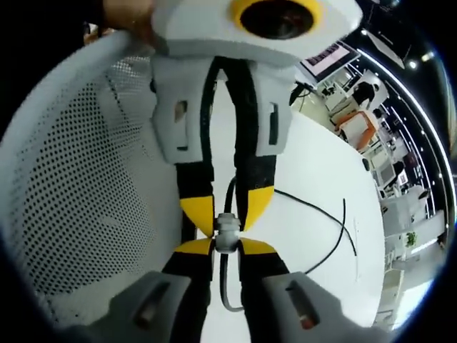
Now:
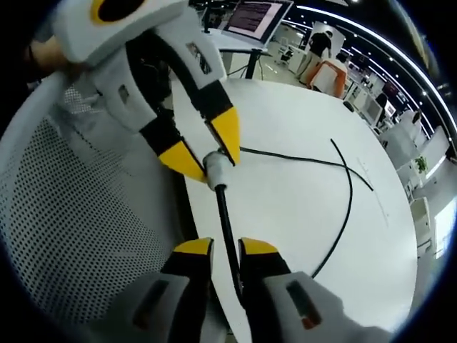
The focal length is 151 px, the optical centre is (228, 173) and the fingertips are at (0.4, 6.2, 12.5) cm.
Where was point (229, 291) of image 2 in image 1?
[217, 297]
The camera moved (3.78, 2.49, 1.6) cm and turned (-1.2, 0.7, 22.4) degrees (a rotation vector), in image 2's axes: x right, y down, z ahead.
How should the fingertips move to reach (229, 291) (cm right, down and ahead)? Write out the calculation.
In image 1: (217, 297)
Lens distortion: too large to triangulate
Depth ≈ 16.5 cm
Right of the camera ≈ 0.1 cm
Down from the camera ≈ 16.6 cm
From the fingertips = (right, down, depth) - fingertips = (0.1, 16.6, 16.5) - (0.4, 6.2, 12.5) = (-0.3, 10.4, 4.0) cm
Would the fingertips close on that exact spot? no
